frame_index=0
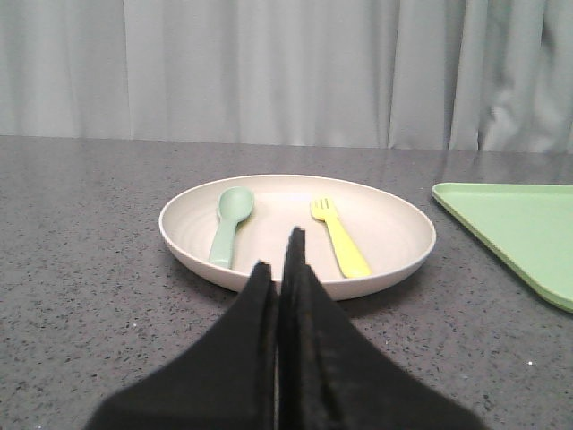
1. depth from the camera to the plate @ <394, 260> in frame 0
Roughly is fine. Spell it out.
Thirty-five centimetres
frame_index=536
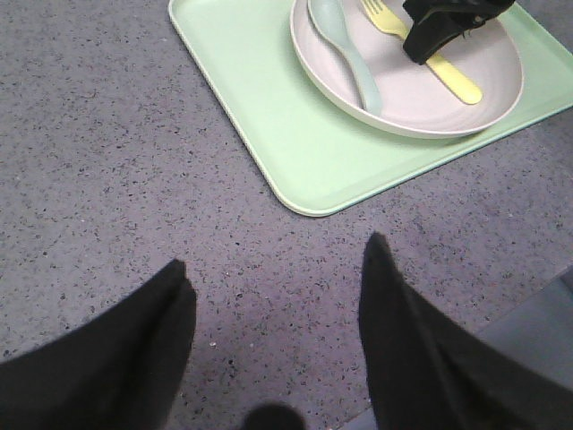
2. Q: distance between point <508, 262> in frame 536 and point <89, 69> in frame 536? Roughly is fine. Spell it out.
Thirty-seven centimetres
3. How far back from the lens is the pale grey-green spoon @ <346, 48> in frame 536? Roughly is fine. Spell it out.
Forty-one centimetres
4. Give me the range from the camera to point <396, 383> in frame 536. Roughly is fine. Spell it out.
Nine centimetres
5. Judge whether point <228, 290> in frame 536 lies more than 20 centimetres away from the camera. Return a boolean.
True
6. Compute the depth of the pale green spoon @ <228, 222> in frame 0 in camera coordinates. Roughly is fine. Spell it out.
Thirty-eight centimetres
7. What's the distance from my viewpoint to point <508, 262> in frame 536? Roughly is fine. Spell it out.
Thirty-four centimetres
